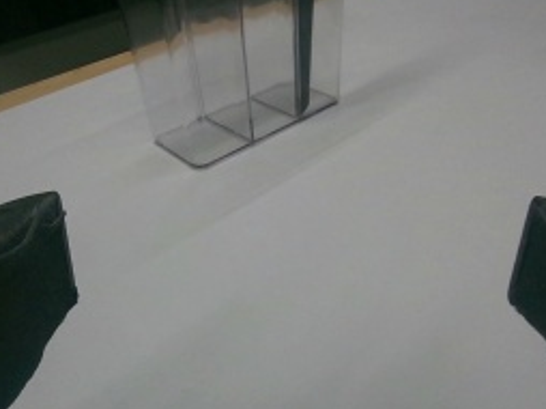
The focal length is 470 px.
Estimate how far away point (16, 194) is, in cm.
28.7
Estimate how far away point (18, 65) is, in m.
1.589
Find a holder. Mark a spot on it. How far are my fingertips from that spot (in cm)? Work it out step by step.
Where the fingertips would meet: at (299, 240), depth ≈ 11.2 cm
Holder: at (233, 72), depth ≈ 26.7 cm
Ahead = object depth - fingertip depth = 26.7 - 11.2 = 15.5 cm
Right of the fingertips ≈ -2.4 cm
Down from the fingertips ≈ -9.4 cm
Straight-line distance = sqrt(ahead^2 + right^2 + down^2) = sqrt(15.5^2 + (-2.4)^2 + (-9.4)^2) = 18.3 cm
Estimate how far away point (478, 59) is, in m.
0.388
